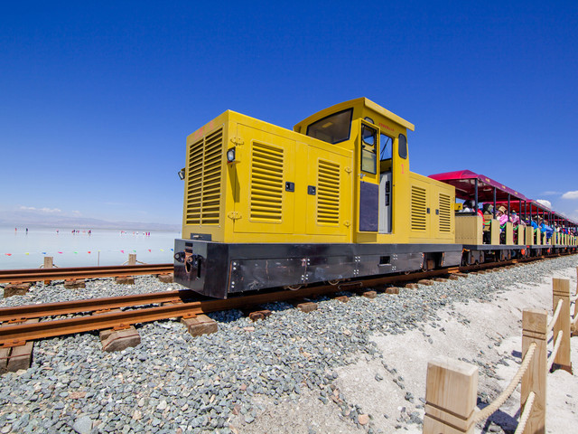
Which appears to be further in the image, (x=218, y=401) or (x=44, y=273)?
(x=44, y=273)

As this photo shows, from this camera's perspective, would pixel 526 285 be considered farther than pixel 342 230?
Yes

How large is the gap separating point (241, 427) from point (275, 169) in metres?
3.17

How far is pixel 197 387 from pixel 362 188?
163 inches

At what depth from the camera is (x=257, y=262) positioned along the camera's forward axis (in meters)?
4.01

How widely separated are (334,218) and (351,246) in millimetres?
560

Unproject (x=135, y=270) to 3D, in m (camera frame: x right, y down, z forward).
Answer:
(-3.33, 1.16, 6.51)

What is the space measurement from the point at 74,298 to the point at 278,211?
3551 millimetres

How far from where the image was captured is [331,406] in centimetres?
257

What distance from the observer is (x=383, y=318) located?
4.29 m

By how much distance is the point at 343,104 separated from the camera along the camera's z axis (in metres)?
5.62

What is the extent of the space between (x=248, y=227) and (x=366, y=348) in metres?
2.10

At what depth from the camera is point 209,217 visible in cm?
445

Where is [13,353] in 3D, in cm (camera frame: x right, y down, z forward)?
(-241, 120, 264)

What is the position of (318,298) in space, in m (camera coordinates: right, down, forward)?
(0.49, 1.36, 5.02)

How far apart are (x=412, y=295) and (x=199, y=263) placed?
3995 mm

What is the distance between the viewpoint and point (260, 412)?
238 cm

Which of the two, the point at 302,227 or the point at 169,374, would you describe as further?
the point at 302,227

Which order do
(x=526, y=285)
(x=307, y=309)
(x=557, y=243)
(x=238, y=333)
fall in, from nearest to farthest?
(x=238, y=333) < (x=307, y=309) < (x=526, y=285) < (x=557, y=243)

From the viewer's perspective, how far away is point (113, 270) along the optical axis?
641 centimetres

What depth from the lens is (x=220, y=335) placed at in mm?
3350

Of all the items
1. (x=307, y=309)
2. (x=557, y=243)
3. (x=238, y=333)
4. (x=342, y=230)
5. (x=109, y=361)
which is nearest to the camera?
(x=109, y=361)

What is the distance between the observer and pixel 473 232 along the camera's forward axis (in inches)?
378
